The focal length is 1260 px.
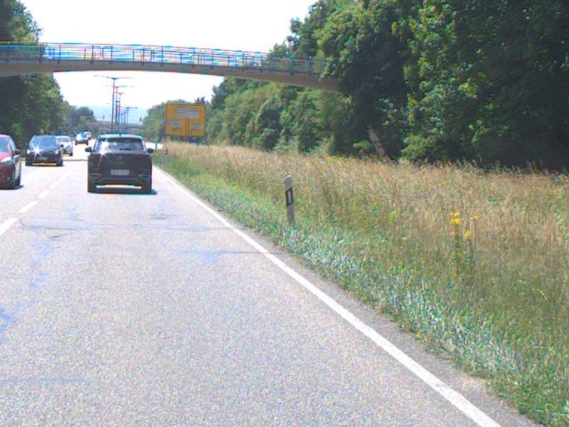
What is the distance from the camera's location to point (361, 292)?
41.1 ft

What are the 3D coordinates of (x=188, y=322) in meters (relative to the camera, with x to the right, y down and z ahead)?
(-0.80, 0.85, 10.44)

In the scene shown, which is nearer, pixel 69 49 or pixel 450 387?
pixel 450 387

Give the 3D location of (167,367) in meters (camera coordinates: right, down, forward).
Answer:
(-0.78, 0.97, 8.37)

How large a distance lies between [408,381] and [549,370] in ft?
2.81

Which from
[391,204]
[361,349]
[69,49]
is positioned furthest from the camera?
[69,49]

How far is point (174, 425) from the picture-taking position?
6759mm

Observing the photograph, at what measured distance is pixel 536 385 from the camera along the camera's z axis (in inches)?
303

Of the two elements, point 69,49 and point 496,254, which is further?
point 69,49

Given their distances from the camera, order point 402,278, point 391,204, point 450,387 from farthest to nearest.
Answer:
point 391,204 → point 402,278 → point 450,387

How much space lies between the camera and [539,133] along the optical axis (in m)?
50.7

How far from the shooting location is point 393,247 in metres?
15.7

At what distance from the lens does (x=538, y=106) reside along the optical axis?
5125 centimetres

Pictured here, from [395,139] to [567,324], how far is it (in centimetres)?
6250

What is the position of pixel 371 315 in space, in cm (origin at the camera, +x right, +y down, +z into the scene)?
(75, 84, 1122)

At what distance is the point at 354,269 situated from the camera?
13596 millimetres

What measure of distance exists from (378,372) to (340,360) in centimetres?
43

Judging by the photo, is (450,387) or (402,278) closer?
(450,387)

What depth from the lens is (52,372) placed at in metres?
8.11

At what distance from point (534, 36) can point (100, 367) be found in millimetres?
38210

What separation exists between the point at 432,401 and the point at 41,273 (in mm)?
7082

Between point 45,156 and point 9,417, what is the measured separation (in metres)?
56.3

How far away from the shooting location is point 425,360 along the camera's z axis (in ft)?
29.4
